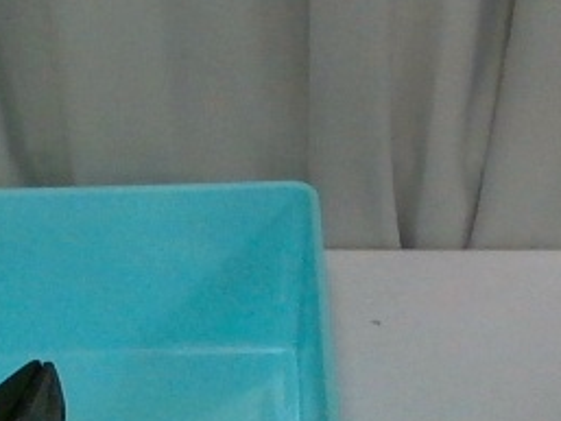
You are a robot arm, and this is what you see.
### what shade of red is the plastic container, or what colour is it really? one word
turquoise

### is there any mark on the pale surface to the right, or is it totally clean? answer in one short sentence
there's a small dark speck on it.

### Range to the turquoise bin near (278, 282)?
46.5cm

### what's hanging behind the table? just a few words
a grey curtain

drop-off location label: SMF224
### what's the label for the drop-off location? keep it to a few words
it's SMF224

